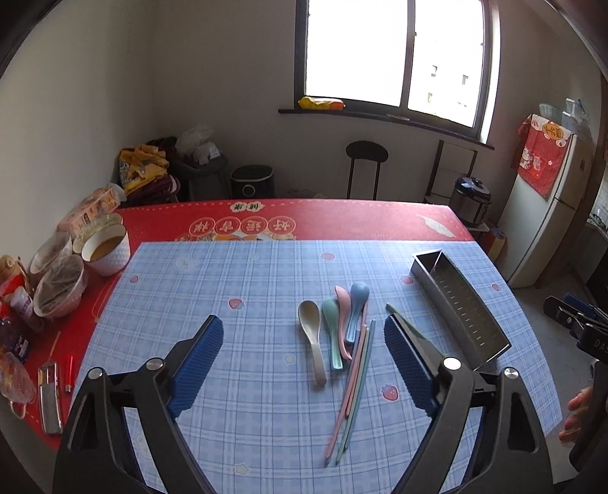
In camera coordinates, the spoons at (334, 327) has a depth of 363 millimetres.
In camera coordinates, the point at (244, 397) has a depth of 279 millimetres.
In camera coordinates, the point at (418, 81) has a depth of 1076 millimetres.
